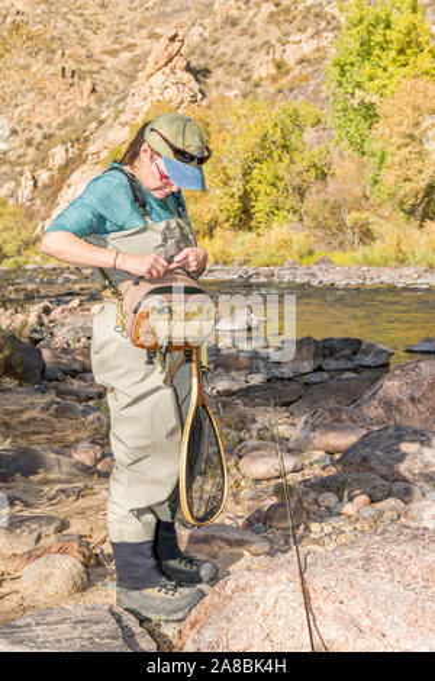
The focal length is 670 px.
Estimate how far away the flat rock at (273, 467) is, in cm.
419.1
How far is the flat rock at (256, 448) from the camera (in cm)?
467.2
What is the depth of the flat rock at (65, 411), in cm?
569.9
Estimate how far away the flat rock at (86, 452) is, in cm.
444.9
